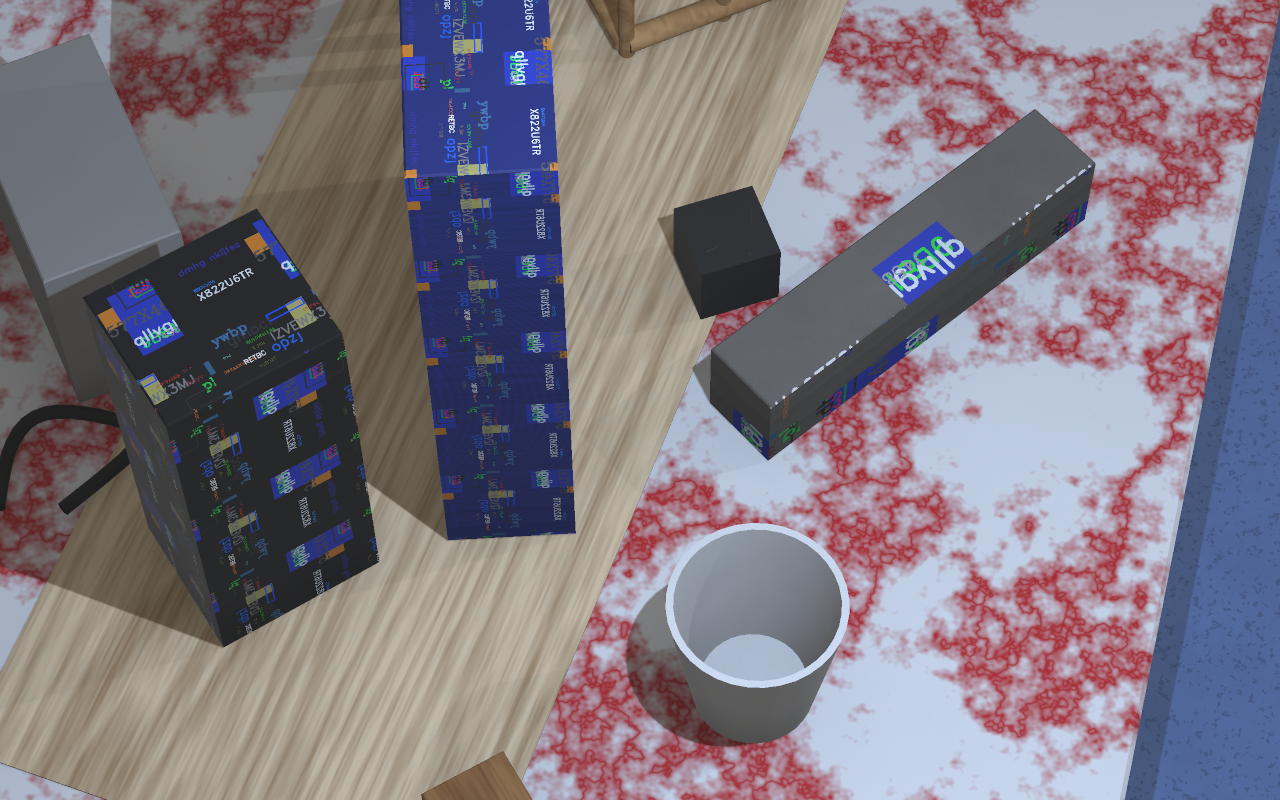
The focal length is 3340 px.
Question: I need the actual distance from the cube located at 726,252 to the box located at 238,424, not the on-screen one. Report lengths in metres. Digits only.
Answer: 0.27

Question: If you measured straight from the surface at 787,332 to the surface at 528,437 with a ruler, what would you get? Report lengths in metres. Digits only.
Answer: 0.14

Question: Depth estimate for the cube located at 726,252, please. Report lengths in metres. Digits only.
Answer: 1.44

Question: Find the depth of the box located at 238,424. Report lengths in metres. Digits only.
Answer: 1.25

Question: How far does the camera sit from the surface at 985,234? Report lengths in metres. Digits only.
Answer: 1.43

